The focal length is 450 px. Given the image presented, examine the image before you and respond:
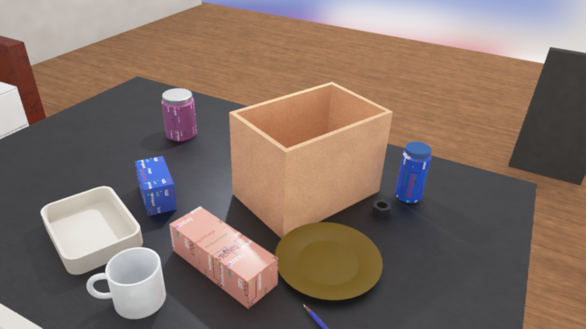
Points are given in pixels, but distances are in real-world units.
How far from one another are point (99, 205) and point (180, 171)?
21.7cm

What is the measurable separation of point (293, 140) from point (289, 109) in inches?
3.50

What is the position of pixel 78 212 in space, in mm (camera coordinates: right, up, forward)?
(-480, -107, 1013)

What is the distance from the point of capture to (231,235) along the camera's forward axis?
87.0 cm

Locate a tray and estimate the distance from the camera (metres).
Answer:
(90, 228), 0.970 metres

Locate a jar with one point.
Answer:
(413, 172)

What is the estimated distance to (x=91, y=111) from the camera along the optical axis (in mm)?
1425

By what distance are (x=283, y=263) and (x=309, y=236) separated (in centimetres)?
9.9

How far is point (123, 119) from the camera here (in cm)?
139.0

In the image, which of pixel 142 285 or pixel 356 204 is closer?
pixel 142 285

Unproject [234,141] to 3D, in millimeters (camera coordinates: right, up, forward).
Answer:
(-129, 50, 1001)

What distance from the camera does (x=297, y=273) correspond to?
2.878ft

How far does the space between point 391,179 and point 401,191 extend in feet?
0.319

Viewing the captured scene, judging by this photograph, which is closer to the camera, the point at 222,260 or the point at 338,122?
the point at 222,260

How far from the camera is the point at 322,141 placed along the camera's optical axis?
90.0 centimetres

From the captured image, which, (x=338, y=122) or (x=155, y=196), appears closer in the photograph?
(x=155, y=196)

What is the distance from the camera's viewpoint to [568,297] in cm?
207.9

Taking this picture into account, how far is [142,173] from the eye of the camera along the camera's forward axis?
1.027m

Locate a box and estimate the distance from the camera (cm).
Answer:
[155, 185], 99.1 cm

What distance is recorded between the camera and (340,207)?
3.448 ft
